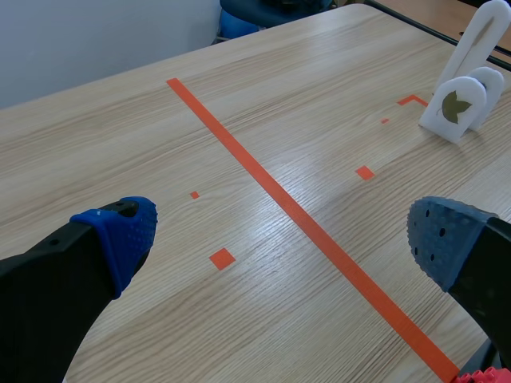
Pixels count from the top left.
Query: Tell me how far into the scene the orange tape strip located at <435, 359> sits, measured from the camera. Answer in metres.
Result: approximately 0.279 metres
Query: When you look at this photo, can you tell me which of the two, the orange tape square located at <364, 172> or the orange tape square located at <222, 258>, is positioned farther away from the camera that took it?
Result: the orange tape square located at <364, 172>
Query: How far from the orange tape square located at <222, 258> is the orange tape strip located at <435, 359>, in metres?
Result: approximately 0.219 metres
